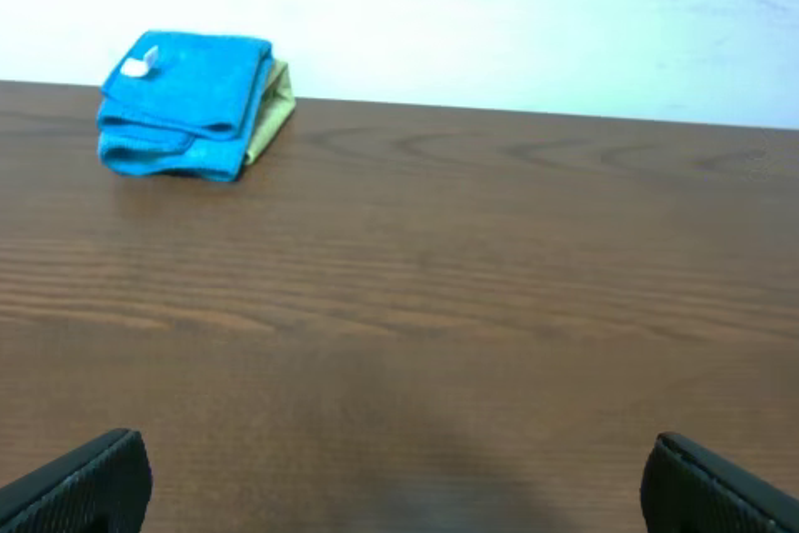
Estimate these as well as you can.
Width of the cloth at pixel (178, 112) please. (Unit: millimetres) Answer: ~120 millimetres
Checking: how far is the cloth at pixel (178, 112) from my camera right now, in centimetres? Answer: ~43.5 centimetres
